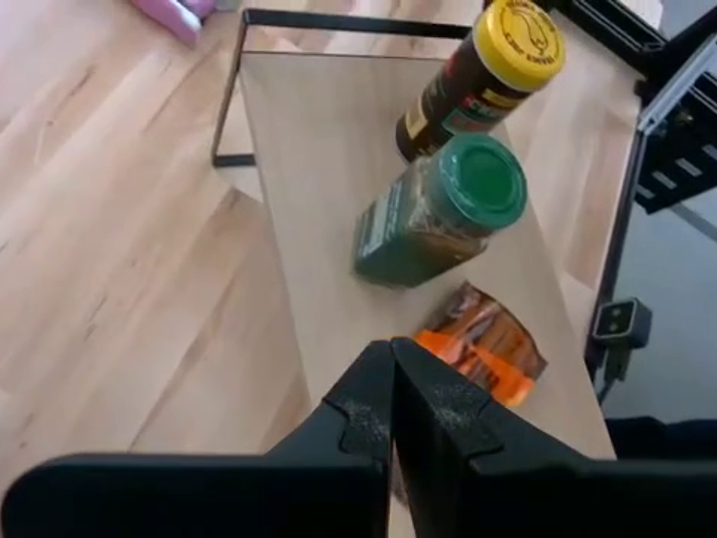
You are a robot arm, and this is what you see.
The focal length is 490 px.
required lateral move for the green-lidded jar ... right
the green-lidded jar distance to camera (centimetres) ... 22.5
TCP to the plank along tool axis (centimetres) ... 20.1
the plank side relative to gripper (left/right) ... left
